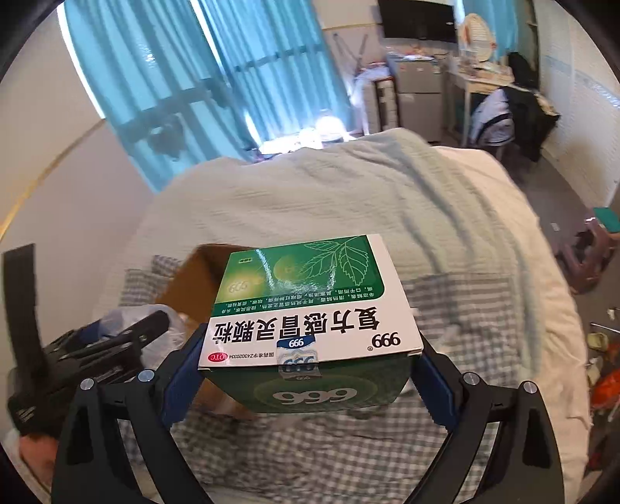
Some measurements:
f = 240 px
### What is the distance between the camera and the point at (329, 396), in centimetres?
Roughly 10.5 cm.

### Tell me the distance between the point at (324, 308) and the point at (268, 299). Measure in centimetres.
Roughly 2.6 cm.

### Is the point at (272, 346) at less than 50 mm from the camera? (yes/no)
No.

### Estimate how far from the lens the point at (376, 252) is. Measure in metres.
Roughly 0.120 m.

